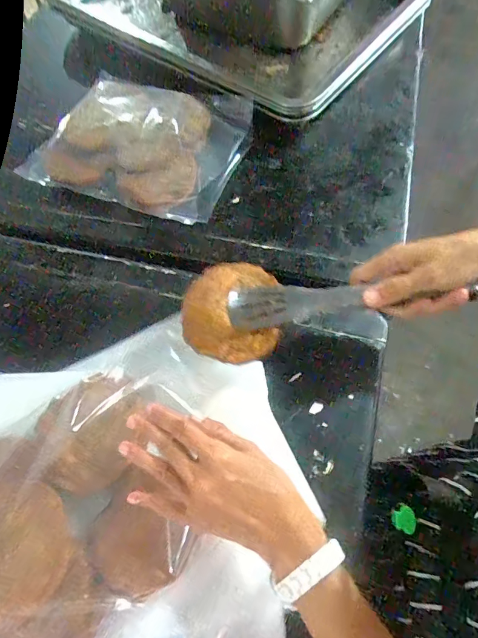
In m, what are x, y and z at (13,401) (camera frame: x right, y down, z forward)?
(-0.232, 0.084, 0.412)

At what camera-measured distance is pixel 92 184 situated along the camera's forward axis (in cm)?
55.2

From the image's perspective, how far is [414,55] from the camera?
0.682 metres

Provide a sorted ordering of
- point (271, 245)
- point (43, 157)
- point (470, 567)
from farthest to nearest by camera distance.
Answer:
point (43, 157), point (271, 245), point (470, 567)

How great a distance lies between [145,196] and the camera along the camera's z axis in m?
0.535

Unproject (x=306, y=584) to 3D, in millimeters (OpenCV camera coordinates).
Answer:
(48, 187, 283)

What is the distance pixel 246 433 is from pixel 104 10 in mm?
825

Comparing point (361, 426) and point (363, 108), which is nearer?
point (361, 426)

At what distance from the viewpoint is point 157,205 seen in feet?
1.741

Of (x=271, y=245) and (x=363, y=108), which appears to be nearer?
(x=271, y=245)

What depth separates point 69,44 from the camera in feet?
2.251

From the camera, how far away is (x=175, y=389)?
42.1 cm

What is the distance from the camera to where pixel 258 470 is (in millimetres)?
309

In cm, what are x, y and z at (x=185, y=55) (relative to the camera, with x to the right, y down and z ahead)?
(-7.9, -38.7, 58.9)

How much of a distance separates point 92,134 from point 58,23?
0.983 ft

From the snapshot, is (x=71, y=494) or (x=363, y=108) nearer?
(x=71, y=494)

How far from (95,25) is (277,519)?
0.770 meters

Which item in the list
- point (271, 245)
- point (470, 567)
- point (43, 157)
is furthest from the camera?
point (43, 157)

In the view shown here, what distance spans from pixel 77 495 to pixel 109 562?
6.5 centimetres

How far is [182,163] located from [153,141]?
56 millimetres

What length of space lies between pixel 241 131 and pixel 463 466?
1.607 feet

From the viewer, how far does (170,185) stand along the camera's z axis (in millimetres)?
536

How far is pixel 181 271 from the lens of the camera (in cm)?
50.1
